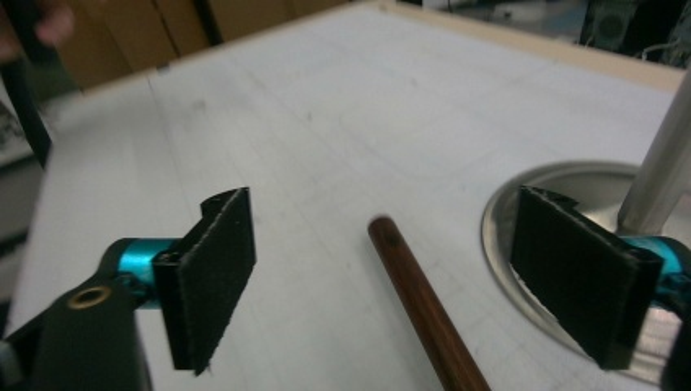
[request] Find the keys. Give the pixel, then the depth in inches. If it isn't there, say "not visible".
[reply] not visible
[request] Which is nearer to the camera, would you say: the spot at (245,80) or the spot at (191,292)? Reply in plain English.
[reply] Going with the spot at (191,292).
